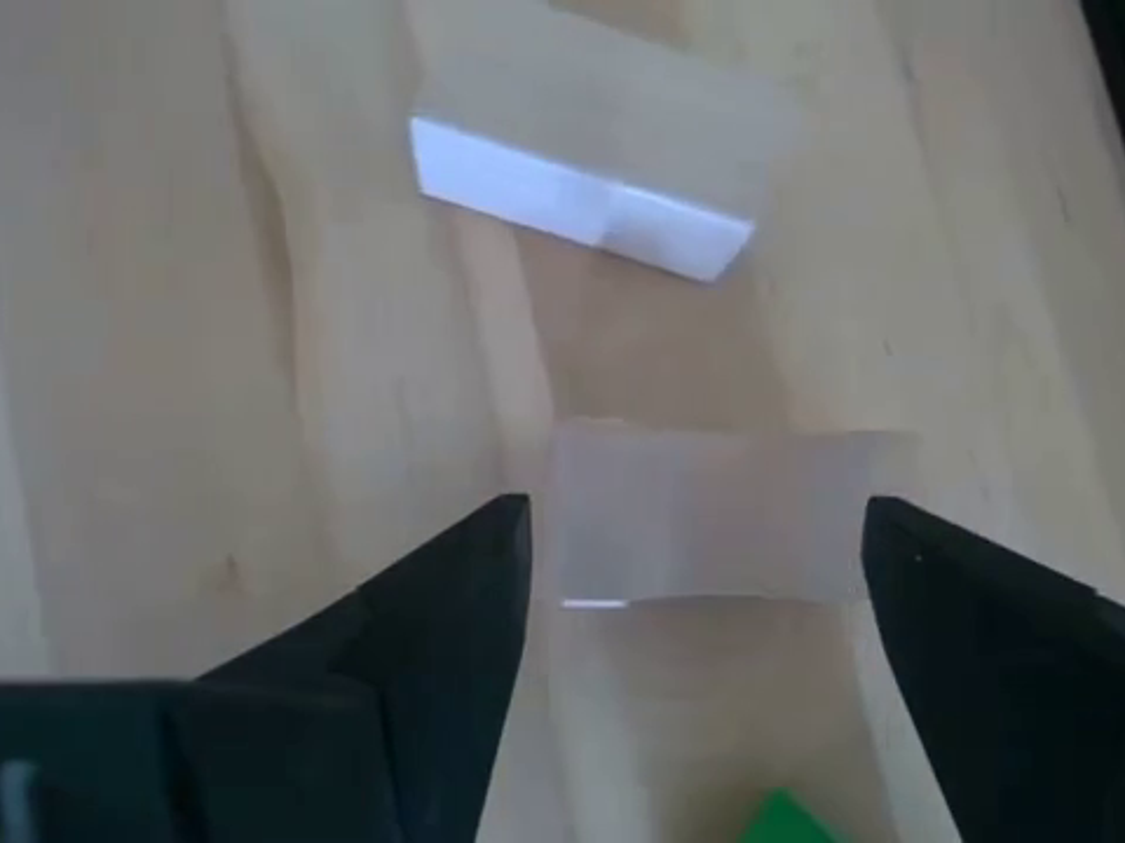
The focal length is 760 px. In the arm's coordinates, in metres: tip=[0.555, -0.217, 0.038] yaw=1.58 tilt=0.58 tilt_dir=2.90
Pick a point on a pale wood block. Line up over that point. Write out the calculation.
Pale wood block: at (697, 516)
Spot straight below the gripper: (641, 550)
Error right in the picture ~ 0.011 m
Error up in the picture ~ 0.007 m
Picture right, in the arm's axes = (cos(yaw), sin(yaw)) = (cos(1.58), sin(1.58)) = (-0.009, 1.000)
Picture up, in the arm's axes = (-sin(yaw), cos(yaw)) = (-1.000, -0.009)
Move = error right * picture right + error up * picture up = 0.011 * (-0.009, 1.000) + 0.007 * (-1.000, -0.009) = (-0.007, 0.011) m
Target = tip + move = (0.555, -0.217) + (-0.007, 0.011) = (0.548, -0.206) m
Distance to move = sqrt((-0.007)**2 + 0.011**2) = 0.013 m
Lined up already (within 0.02 m)? 0.013 < 0.02, so yes
